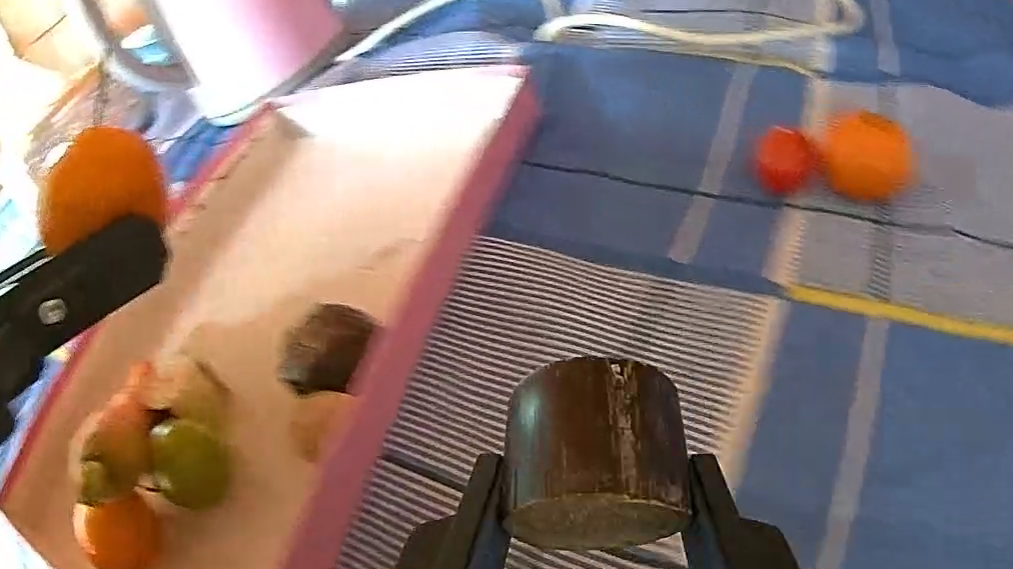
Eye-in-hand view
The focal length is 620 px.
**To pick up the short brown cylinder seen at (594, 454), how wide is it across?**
3.1 cm.

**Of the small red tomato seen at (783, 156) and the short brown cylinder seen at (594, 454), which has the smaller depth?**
The short brown cylinder.

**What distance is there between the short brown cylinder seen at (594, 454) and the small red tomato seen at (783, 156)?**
17.9 cm.

